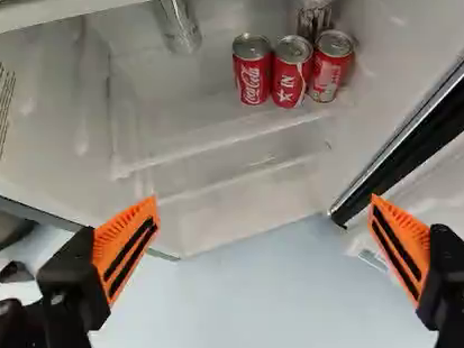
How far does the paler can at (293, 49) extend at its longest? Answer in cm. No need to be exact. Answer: 10
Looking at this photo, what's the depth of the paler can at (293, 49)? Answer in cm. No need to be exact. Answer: 36
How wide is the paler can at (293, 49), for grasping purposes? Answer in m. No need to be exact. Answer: 0.05
